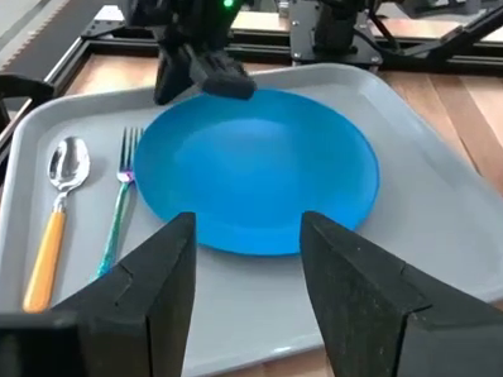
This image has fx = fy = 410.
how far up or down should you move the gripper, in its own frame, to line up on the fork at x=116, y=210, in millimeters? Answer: 123 mm down
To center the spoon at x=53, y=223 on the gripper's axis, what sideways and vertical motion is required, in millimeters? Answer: 160 mm left / 126 mm down
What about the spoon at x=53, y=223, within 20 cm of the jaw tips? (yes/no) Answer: no
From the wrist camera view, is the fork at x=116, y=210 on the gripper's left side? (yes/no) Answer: yes
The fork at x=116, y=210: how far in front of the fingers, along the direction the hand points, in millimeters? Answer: 254 mm
